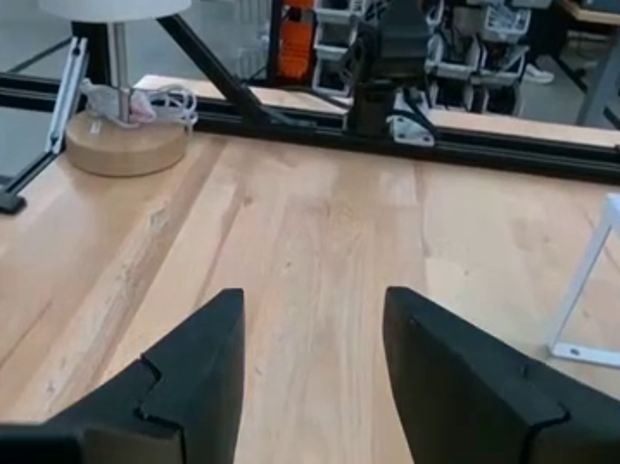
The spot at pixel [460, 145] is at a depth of 74.1 centimeters.
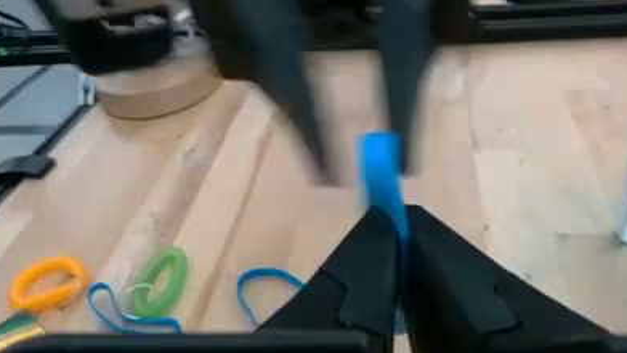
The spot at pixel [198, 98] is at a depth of 59.0 centimeters.
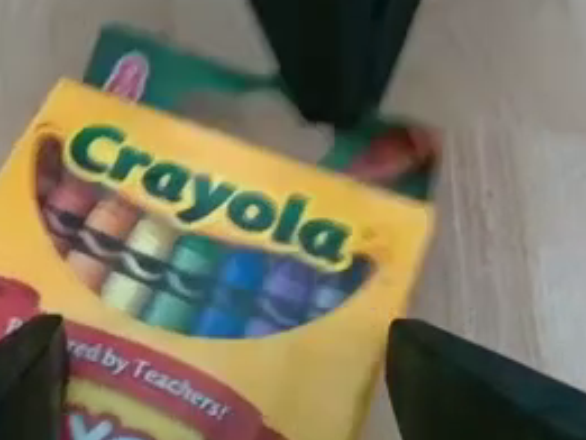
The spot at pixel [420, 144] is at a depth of 12.6 centimeters.
